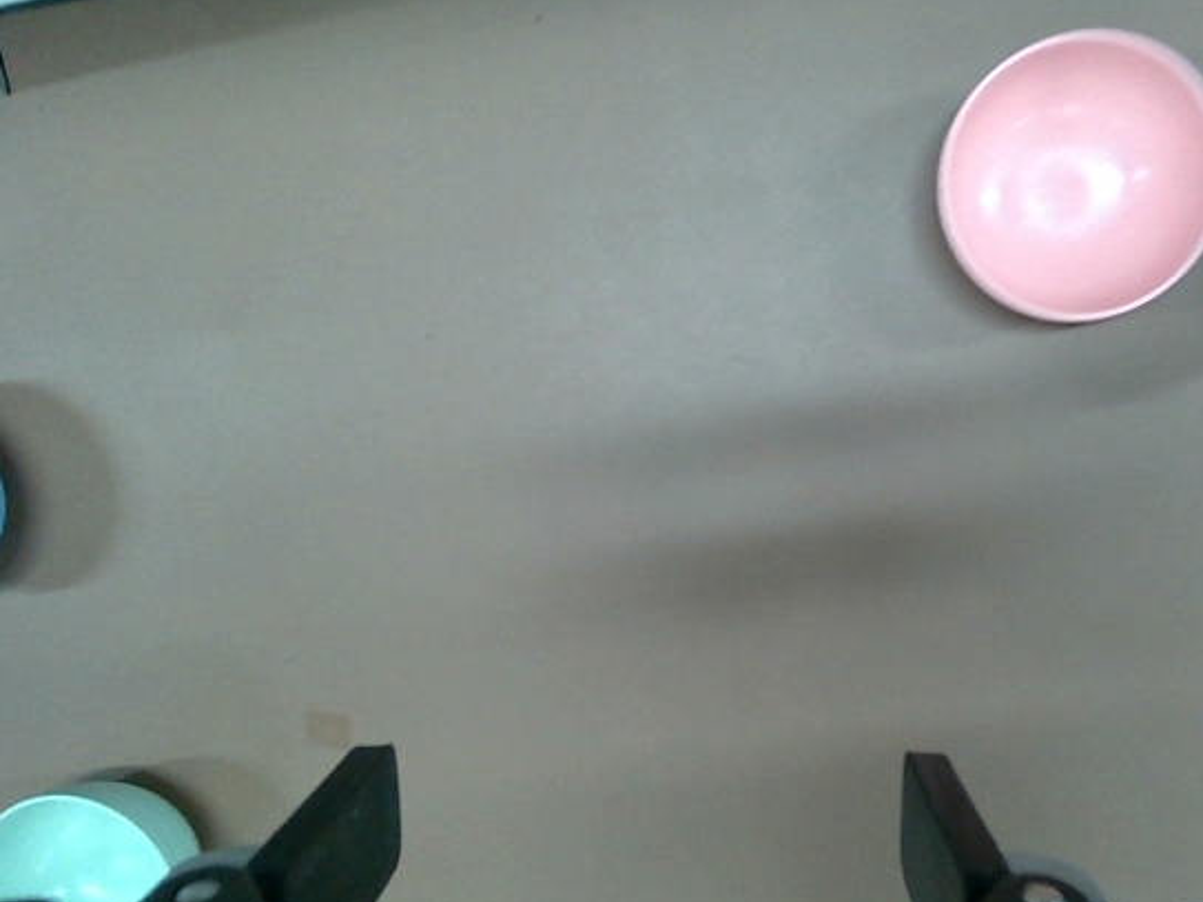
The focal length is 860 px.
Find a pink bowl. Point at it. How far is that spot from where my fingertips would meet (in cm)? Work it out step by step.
Where the fingertips would meet: pixel (658, 770), depth ≈ 16.4 cm
Pink bowl: pixel (1086, 160), depth ≈ 44.6 cm
Ahead = object depth - fingertip depth = 44.6 - 16.4 = 28.2 cm
Right of the fingertips ≈ 20.6 cm
Down from the fingertips ≈ -21.5 cm
Total distance = √(ahead² + right² + down²) = √(28.2² + 20.6² + (-21.5)²) = 41.0 cm
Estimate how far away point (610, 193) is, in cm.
48.6
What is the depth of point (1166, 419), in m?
0.47
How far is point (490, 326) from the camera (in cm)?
50.2
